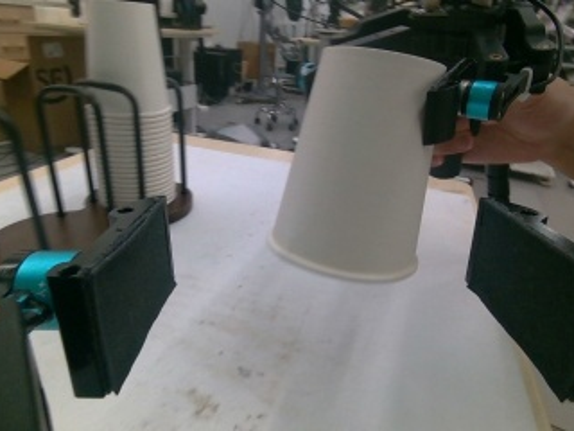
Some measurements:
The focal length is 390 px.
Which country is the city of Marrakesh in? Morocco
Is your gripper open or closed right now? It's open.
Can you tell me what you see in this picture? A white paper cup is held upside down above a white tabletop by another gripper, with a stack of similar cups in a wire-sided holder on the left and a cluttered workspace behind.
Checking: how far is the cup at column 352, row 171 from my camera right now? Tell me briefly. 16.0 cm, roughly.
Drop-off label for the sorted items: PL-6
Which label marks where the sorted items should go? The sorted items should go to PL-6.
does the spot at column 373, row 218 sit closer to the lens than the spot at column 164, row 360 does Yes.
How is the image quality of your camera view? Slightly blurry and grainy, with a hazy look.
